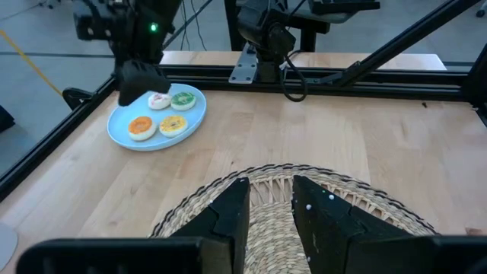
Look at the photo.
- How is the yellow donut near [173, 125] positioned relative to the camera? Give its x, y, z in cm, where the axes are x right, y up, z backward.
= (-12.6, 2.4, -43.0)
